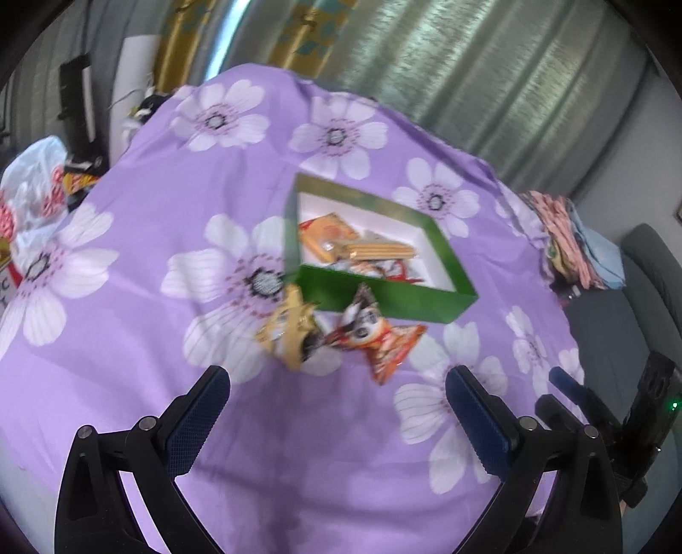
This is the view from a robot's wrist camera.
[request] What's the depth to the surface at (516,206)?
[reply] About 60.1 centimetres
[request] In three-dimensional space, how far apart are the surface at (538,247) and the surface at (127,328)?
[reply] About 97.3 centimetres
[request] how far away is the surface at (284,97) from the surface at (516,206)
[reply] About 68.1 centimetres
[request] Now determine: the surface at (538,247) or the surface at (302,281), which is farther from the camera?
[reply] The surface at (538,247)
[request] Judging from the image, how far is the surface at (402,142) from the surface at (455,332)?
[reply] About 46.4 centimetres
